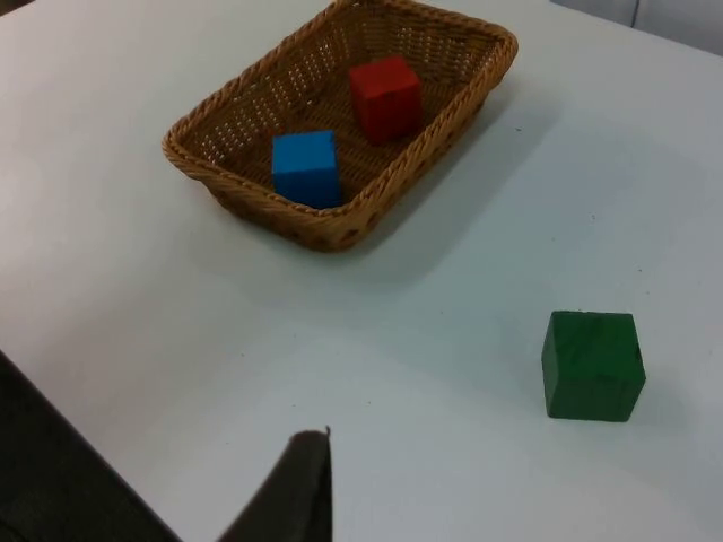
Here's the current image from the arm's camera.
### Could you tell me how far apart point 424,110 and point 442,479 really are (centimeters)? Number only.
36

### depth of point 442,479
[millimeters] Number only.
414

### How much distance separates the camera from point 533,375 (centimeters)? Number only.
46

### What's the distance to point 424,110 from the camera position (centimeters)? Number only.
64

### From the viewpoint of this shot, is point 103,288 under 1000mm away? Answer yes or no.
Yes.

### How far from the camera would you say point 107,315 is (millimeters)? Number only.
518

